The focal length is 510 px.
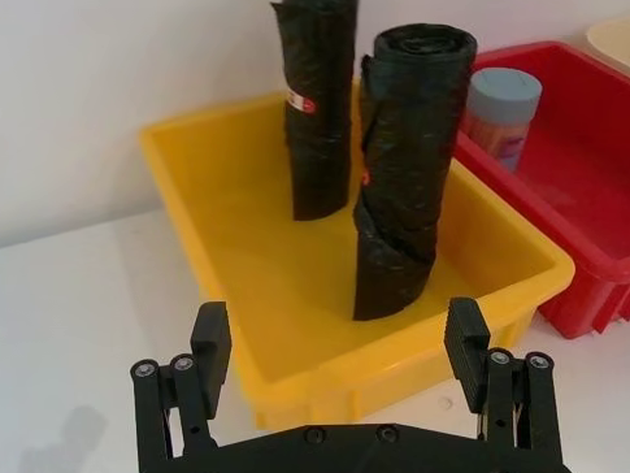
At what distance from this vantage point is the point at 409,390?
0.903 feet

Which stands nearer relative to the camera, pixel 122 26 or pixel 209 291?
pixel 209 291

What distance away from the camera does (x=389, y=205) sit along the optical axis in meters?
0.277

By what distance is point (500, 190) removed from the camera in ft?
1.029

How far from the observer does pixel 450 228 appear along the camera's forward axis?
339mm

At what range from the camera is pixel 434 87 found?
0.758 feet

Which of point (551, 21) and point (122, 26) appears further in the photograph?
point (551, 21)

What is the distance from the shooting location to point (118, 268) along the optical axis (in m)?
0.361

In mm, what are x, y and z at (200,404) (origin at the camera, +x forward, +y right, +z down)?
(140, -32, 47)

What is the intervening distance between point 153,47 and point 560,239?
280 mm

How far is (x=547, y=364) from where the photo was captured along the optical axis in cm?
14.6

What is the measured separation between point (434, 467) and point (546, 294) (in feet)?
0.555

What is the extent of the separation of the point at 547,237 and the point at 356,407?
143 millimetres

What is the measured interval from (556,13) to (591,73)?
72mm

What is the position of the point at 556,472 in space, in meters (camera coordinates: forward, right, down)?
(0.104, 0.051, 0.050)

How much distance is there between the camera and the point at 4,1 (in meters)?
0.291

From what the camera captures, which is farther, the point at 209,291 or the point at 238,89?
the point at 238,89

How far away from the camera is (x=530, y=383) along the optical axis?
141mm

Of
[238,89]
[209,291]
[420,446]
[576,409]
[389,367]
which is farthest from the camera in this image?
[238,89]

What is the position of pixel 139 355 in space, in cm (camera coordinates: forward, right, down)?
(30.6, -10.6, 7.2)

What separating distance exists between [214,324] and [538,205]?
21.0 centimetres

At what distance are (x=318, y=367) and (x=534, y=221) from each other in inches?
6.22

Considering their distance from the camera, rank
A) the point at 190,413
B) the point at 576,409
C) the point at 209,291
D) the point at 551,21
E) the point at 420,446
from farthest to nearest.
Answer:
the point at 551,21 > the point at 576,409 > the point at 209,291 > the point at 190,413 > the point at 420,446
